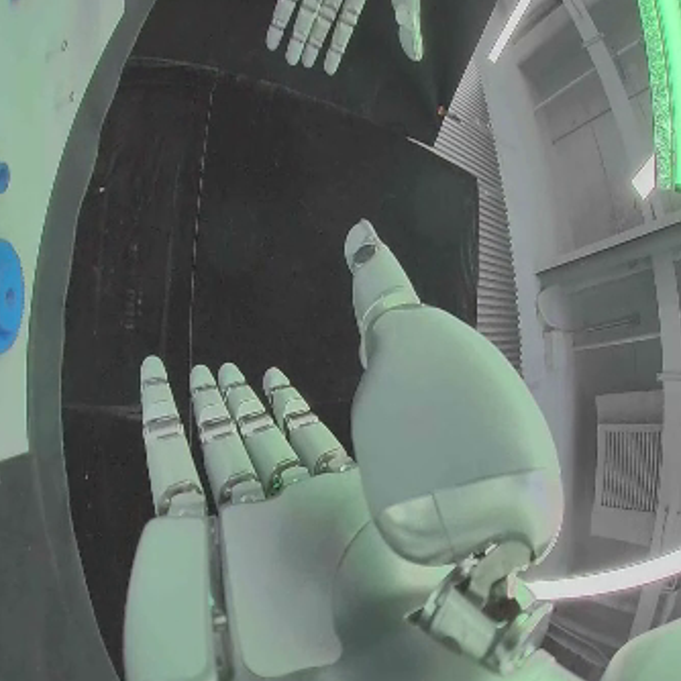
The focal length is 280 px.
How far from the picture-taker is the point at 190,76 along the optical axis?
24.10 inches

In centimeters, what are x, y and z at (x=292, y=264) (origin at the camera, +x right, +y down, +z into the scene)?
(-13.5, -17.0, 75.2)

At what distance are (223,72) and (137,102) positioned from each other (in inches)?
10.76

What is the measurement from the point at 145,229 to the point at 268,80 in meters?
0.516

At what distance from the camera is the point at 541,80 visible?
159.7 centimetres

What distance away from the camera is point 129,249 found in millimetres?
602

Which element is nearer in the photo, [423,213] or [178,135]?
[178,135]

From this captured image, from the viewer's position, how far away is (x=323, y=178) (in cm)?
77.7

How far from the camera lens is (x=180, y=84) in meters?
0.602

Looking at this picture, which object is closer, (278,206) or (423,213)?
(278,206)

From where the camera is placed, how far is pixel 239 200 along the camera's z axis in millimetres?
703

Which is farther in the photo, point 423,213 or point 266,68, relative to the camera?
point 423,213

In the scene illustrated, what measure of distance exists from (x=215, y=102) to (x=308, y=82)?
0.983 ft

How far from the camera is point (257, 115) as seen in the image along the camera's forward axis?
70.0cm

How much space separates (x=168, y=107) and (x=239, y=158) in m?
0.266

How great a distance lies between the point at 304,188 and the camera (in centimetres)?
76.0

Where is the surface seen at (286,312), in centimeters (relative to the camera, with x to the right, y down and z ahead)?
(-14.8, -5.9, 74.5)

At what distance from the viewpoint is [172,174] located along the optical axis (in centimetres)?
64.2

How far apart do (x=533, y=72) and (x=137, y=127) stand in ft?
9.542

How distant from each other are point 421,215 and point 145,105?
94.4 cm

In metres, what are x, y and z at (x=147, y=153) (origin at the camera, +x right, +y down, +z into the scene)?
(-0.553, -0.400, 0.593)
